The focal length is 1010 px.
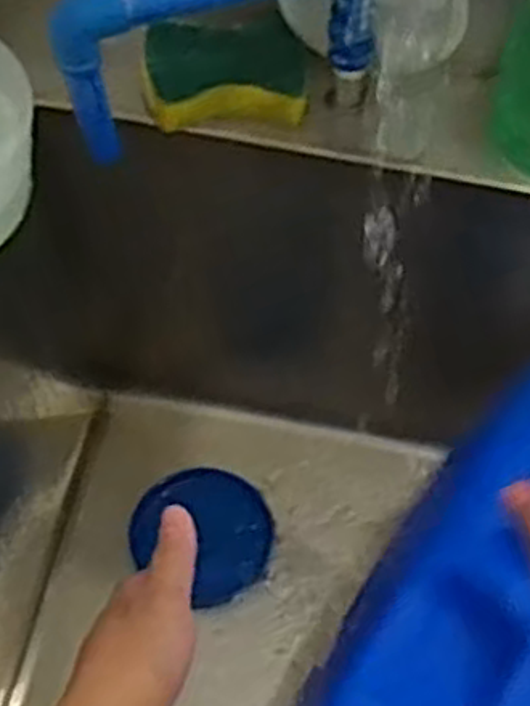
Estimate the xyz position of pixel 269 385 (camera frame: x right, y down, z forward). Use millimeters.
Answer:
(4, 32, 974)

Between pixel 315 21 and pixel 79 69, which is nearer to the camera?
pixel 79 69

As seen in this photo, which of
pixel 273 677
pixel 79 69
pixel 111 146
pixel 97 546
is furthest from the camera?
pixel 97 546

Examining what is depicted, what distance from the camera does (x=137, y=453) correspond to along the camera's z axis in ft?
3.287

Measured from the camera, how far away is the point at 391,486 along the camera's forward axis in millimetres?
971

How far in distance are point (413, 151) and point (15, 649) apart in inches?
21.17

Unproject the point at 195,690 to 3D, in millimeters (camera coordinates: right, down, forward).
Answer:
(-60, 288, 848)

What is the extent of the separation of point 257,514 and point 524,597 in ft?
1.361

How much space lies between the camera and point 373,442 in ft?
3.205

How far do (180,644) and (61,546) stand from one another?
495 millimetres

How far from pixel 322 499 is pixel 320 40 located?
0.474 meters

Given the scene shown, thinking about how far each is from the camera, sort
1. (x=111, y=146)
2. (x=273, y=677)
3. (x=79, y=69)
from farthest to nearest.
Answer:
1. (x=273, y=677)
2. (x=111, y=146)
3. (x=79, y=69)

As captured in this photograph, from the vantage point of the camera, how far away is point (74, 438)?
972 millimetres

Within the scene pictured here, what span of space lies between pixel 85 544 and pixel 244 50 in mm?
492

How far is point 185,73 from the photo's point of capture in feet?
2.155

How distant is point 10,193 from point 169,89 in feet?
0.417

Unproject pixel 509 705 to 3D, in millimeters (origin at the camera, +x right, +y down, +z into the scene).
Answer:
(128, 185, 510)

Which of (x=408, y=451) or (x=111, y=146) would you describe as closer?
(x=111, y=146)

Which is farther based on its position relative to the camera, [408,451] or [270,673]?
[408,451]

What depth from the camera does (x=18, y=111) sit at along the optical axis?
1.999 feet

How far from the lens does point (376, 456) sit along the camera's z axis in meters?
0.974

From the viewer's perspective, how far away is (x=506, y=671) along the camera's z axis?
0.514m

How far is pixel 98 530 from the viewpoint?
0.956 metres
